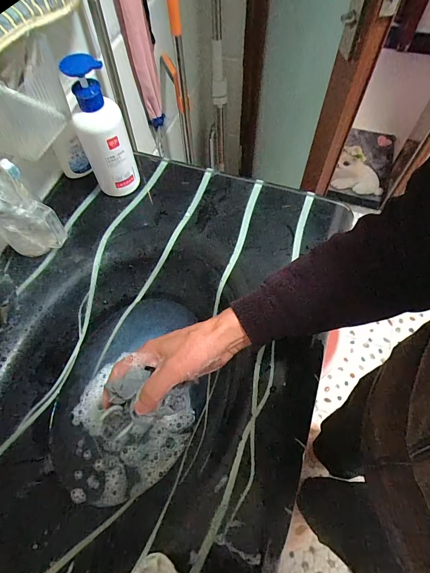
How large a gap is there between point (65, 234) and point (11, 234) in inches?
2.78

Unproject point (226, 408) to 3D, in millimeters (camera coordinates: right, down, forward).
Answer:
(16, 170, 467)

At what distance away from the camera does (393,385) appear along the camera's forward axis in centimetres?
41.0

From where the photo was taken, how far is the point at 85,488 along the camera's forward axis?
0.450 meters

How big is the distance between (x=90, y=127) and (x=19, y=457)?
1.501ft

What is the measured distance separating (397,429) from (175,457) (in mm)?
284

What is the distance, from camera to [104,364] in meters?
0.529

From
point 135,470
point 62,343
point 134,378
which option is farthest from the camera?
point 62,343

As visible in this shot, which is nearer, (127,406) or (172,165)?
(127,406)

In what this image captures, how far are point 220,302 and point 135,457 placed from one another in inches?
9.85

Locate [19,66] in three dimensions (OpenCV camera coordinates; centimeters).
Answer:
(-22.9, -25.7, 39.4)

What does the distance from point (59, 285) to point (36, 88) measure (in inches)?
10.33

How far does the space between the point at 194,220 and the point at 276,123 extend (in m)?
0.881

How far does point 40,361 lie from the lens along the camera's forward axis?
0.492m

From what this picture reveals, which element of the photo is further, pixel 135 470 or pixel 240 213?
pixel 240 213

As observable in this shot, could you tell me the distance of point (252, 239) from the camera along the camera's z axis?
0.535 metres

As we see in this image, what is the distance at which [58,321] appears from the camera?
1.666 ft

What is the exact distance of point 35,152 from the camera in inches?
17.42

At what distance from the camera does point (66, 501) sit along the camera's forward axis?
0.436m

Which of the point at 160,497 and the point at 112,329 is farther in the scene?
the point at 112,329

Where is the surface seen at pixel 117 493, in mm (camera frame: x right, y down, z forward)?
(-129, 275, 446)

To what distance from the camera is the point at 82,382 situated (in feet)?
1.695

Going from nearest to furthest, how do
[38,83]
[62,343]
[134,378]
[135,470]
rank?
1. [134,378]
2. [38,83]
3. [135,470]
4. [62,343]
